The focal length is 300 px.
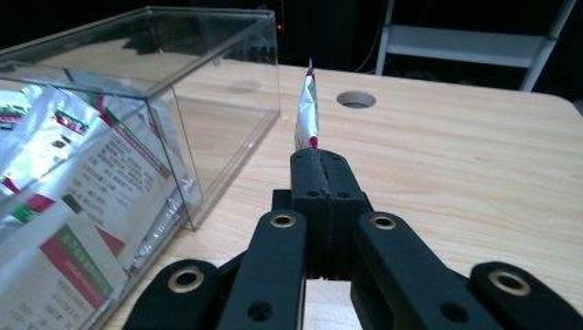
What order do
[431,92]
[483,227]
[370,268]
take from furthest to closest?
[431,92] > [483,227] > [370,268]

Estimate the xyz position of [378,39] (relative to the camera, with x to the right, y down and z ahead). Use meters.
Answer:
(0.521, -0.745, 1.766)

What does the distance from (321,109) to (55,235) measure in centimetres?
29.0

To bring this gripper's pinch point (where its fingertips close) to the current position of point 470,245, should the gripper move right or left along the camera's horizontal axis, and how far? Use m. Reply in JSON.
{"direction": "right", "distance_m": 0.118}

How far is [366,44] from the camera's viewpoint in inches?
70.72

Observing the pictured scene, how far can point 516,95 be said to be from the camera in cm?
38.3

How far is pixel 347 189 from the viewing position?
8.5cm

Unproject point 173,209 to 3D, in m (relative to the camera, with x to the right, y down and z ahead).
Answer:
(-0.080, 0.031, 0.204)

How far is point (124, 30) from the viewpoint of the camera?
0.982 ft

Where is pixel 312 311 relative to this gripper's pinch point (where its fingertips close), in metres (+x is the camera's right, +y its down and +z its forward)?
(0.004, 0.080, 0.063)

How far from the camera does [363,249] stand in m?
0.070

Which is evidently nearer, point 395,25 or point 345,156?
point 345,156

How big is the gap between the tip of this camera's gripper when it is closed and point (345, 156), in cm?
18.5

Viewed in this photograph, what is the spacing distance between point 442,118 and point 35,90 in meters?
0.365

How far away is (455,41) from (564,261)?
5.354 feet

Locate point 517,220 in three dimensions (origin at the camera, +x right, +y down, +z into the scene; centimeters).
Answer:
(17.2, 4.2, 22.5)

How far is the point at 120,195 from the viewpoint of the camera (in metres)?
0.160

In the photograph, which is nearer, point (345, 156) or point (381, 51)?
point (345, 156)

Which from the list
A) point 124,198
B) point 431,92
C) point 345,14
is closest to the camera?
point 124,198

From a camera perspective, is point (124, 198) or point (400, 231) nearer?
point (400, 231)

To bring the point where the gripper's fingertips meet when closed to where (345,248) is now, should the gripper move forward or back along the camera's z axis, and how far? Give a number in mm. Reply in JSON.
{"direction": "back", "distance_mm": 30}

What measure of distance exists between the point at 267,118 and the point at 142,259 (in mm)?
181

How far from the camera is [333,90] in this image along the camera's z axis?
405 mm

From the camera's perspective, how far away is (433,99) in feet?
1.241

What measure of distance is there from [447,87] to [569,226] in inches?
9.41

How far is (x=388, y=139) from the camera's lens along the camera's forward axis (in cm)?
31.2

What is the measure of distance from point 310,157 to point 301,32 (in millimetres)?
1742
